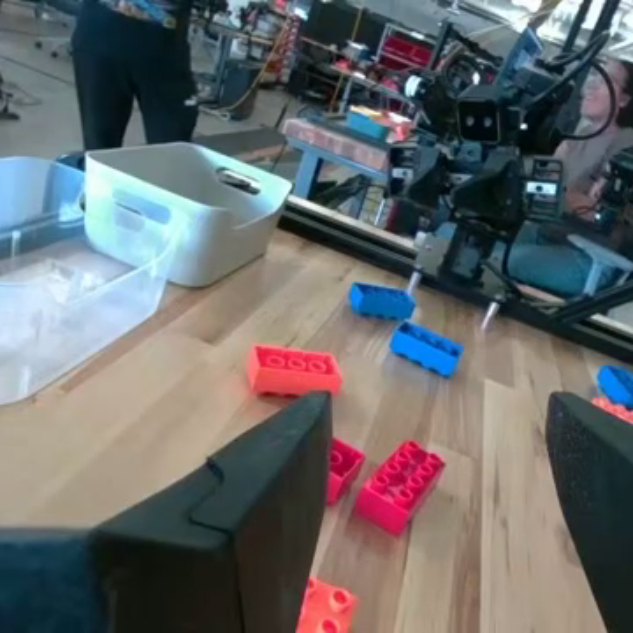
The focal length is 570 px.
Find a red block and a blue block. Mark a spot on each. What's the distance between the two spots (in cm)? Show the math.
Red block: at (396, 491), depth ~ 33.3 cm
Blue block: at (419, 345), depth ~ 53.2 cm
Difference in the image plane ~ 8.0 cm
Depth difference = 53.2 - 33.3 = 19.9 cm
Straight-line distance = sqrt(difference in the image plane**2 + depth difference**2) = sqrt(8.0**2 + 19.9**2) = 21.4 cm
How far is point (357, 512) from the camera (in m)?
0.333
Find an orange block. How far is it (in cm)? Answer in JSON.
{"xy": [329, 600], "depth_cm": 24.9}
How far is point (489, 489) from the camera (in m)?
0.400
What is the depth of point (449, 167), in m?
0.625
